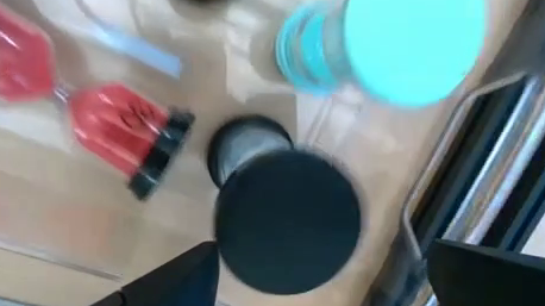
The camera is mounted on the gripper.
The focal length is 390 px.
[INFO] end effector aim correction toward the mint cylinder located at (407, 39) (cm; positive means right and down): 2, -6
[INFO] the black cylinder located at (286, 218) horizontal side vs hand: left
[INFO] end effector approach distance the mint cylinder located at (407, 39) (cm): 2
